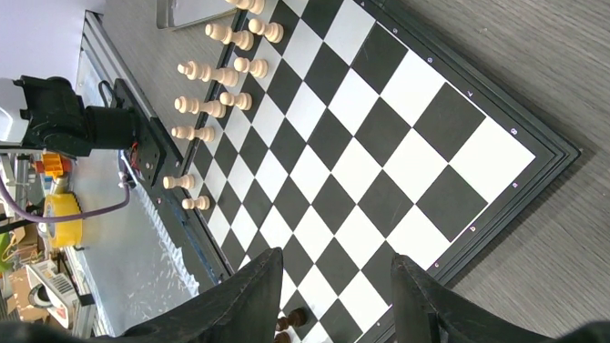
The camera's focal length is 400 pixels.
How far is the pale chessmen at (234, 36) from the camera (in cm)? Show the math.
True span ≈ 4.3 cm
Edges: (205, 28), (253, 42)
Span in pixels = sqrt((253 - 205)^2 + (42 - 28)^2) = 50 px
Depth = focal length * true span / span in pixels = 400 * 4.3 / 50 = 34.4 cm
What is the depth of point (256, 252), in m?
0.391
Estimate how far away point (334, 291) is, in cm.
32.2
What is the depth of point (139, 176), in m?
0.620
